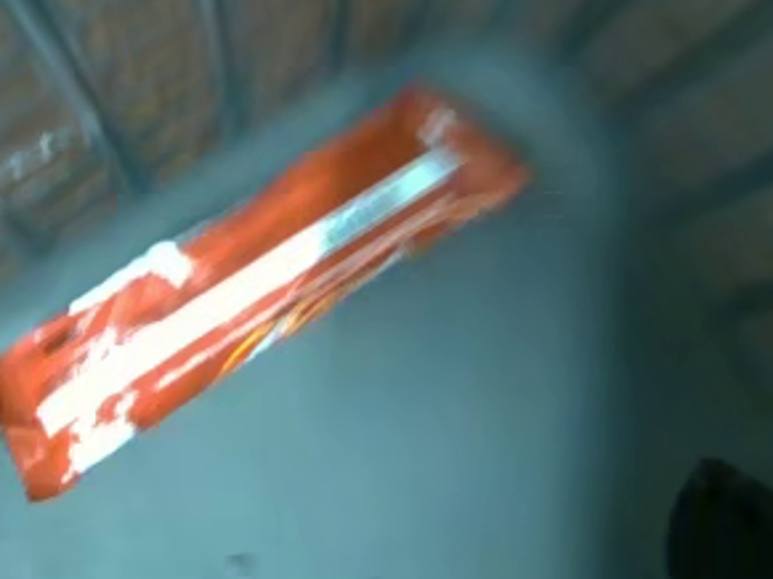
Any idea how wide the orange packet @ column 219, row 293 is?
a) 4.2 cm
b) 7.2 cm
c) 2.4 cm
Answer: a)
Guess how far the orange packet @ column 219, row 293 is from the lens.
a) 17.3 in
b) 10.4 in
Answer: b)
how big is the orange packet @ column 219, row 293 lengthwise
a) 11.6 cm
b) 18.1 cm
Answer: b)
